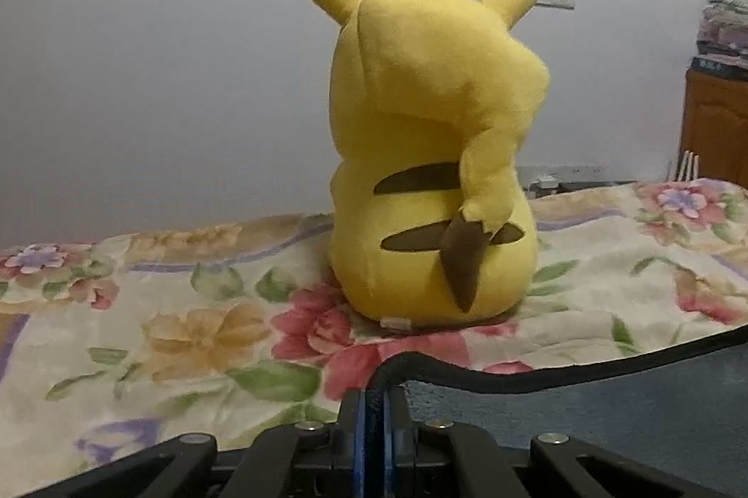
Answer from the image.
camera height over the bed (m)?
0.330 m.
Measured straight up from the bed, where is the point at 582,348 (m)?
0.000 m.
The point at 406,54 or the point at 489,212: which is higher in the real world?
The point at 406,54.
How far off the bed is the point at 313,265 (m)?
0.000 m.
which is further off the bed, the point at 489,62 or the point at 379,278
The point at 489,62.
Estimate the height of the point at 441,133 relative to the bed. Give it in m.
0.198 m.
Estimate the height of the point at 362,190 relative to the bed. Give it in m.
0.129 m.
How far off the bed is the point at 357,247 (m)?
0.079 m.
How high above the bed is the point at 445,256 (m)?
0.097 m.
